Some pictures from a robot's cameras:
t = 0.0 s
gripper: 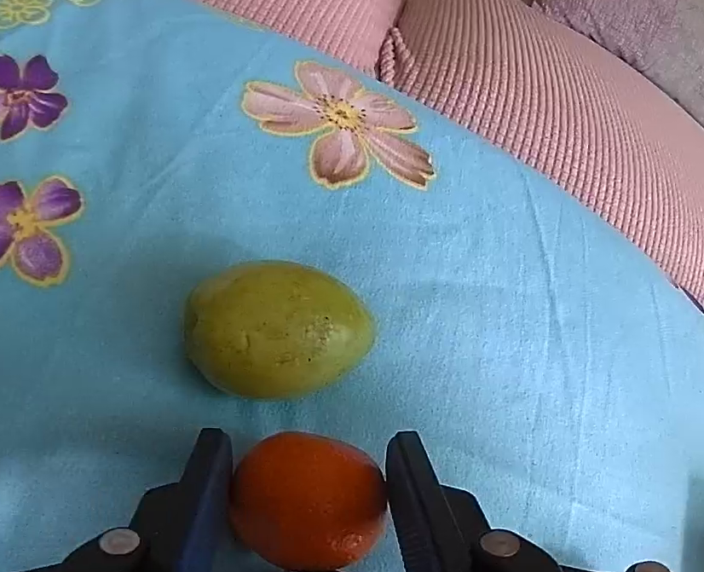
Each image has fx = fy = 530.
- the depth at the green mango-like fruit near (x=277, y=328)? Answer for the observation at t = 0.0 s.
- That's 0.127 meters.
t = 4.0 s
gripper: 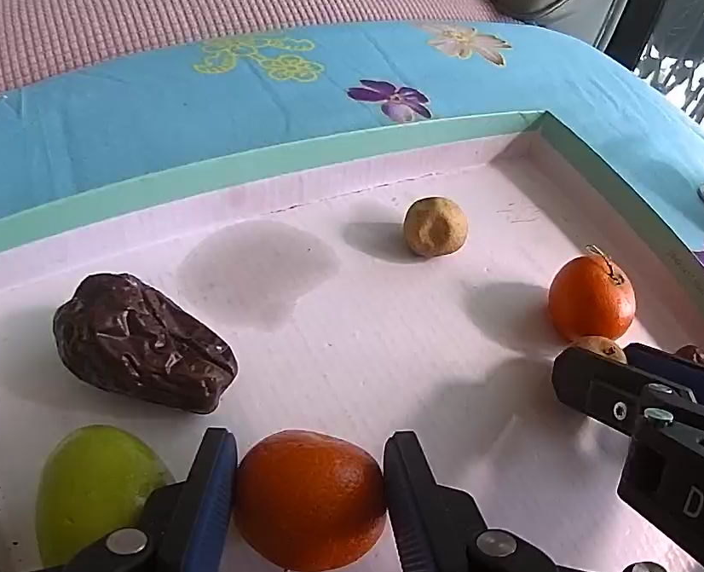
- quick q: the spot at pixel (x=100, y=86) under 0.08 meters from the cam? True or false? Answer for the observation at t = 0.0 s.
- false
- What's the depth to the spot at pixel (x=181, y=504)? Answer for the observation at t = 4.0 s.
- It's 0.083 meters away.
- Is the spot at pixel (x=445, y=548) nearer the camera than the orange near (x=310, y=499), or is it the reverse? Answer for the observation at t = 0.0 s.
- The spot at pixel (x=445, y=548) is nearer.
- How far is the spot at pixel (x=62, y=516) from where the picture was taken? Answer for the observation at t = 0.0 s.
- Approximately 0.101 meters.
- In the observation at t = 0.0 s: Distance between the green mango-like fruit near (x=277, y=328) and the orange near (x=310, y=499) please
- About 0.042 meters, straight-line.
